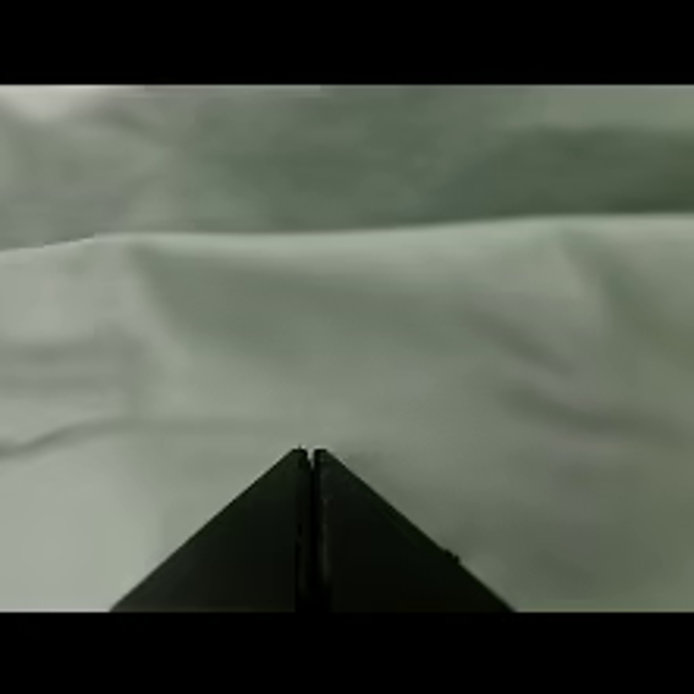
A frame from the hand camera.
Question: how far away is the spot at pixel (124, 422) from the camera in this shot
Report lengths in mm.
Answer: 235 millimetres

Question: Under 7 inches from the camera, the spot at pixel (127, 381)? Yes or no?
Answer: No

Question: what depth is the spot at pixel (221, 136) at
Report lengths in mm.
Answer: 247 millimetres

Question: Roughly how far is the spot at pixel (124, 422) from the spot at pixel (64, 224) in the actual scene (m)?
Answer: 0.063 metres

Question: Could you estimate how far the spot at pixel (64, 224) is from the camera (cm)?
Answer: 22.1 centimetres

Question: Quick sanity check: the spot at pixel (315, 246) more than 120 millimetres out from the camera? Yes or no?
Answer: Yes

